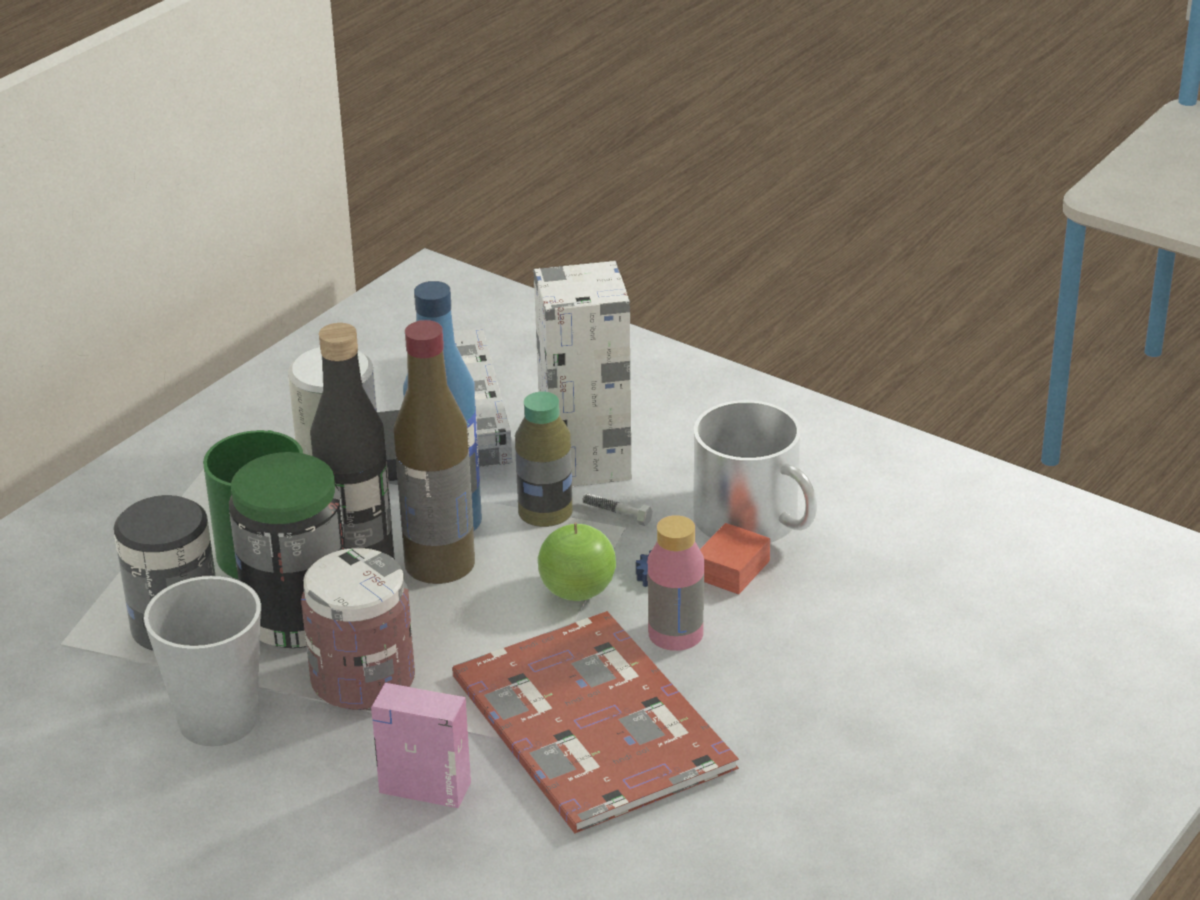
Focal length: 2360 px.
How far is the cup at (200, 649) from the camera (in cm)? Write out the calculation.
Real span ~ 12.8 cm
Edges: (198, 744), (203, 577)
Apparent span = sqrt((203 - 198)**2 + (744 - 577)**2) = 167 px
Distance from the camera = focal length * real span / apparent span = 2360 * 12.8 / 167 = 180.9 cm
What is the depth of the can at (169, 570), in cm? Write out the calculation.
Real span ~ 7.2 cm
Edges: (122, 578), (213, 563)
Apparent span = sqrt((213 - 122)**2 + (578 - 563)**2) = 92 px
Distance from the camera = focal length * real span / apparent span = 2360 * 7.2 / 92 = 184.7 cm
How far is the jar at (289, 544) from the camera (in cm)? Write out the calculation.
Real span ~ 15.8 cm
Edges: (278, 453), (302, 647)
Apparent span = sqrt((302 - 278)**2 + (647 - 453)**2) = 195 px
Distance from the camera = focal length * real span / apparent span = 2360 * 15.8 / 195 = 191.2 cm
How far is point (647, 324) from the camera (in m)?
4.02
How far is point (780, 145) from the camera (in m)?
4.56
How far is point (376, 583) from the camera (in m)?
1.80
